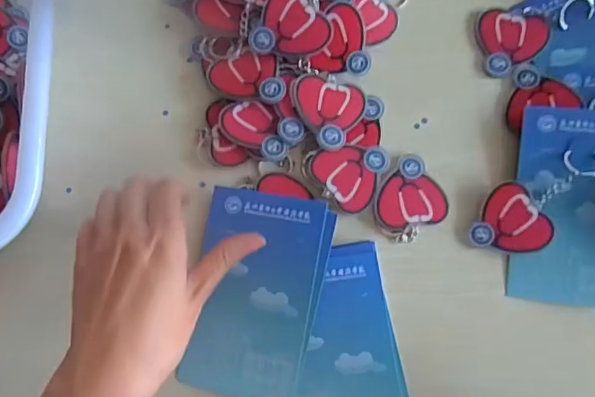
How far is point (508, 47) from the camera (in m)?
0.385
